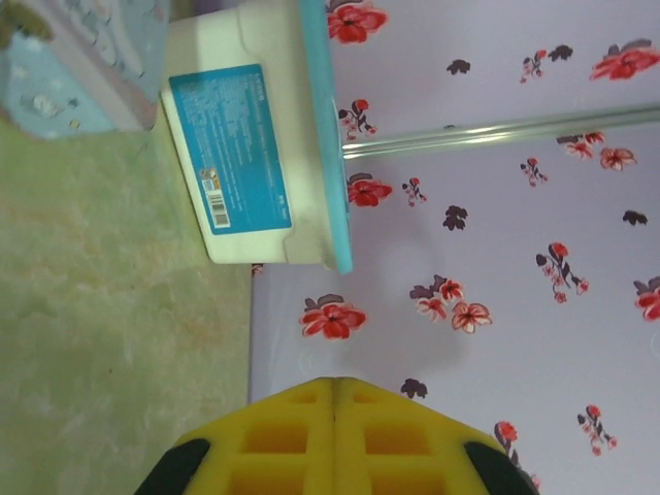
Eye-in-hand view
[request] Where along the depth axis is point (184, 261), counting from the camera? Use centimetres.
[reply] 45.4 cm
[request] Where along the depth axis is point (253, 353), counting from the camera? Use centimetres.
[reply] 72.2 cm
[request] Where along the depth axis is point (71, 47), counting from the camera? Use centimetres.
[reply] 19.0 cm
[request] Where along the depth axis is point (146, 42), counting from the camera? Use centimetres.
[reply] 25.7 cm
